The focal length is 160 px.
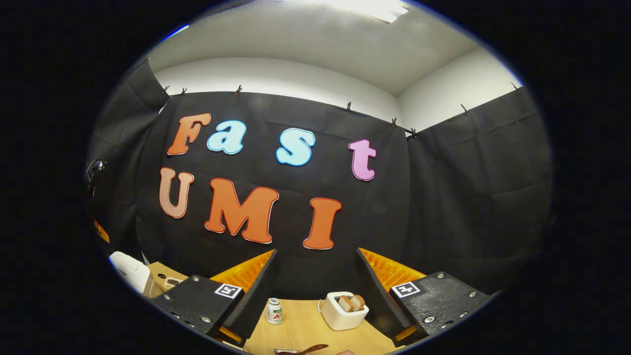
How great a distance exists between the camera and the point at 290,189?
73.3 cm

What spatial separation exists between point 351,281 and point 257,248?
0.54 m

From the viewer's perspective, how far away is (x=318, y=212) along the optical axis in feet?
2.41

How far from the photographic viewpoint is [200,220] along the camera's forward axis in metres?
0.60

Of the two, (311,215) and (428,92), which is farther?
(428,92)

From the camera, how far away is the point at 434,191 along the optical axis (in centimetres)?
75.0

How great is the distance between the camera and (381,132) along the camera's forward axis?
3.154 feet

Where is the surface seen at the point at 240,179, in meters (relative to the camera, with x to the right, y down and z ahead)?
(-0.364, -0.011, 0.690)

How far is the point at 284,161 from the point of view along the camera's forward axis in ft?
2.48

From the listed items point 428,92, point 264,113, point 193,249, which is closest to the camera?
point 193,249

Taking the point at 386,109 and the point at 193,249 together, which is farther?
the point at 386,109

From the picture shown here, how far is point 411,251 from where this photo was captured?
73.6cm

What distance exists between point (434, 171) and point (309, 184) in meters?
0.77

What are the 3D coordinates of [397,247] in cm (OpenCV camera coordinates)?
(48.3, 44.9, 78.9)

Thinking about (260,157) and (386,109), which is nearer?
(260,157)

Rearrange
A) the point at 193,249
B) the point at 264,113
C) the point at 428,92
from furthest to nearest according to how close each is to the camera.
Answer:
the point at 428,92 → the point at 264,113 → the point at 193,249

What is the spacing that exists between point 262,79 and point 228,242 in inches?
78.16

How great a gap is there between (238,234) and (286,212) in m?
0.27

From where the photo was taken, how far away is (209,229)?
602 millimetres

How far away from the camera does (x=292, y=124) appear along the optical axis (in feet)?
2.69

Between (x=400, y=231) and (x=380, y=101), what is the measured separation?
7.208 feet

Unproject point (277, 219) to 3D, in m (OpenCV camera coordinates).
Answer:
(-0.182, 0.196, 0.689)

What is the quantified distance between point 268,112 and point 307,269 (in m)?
0.98
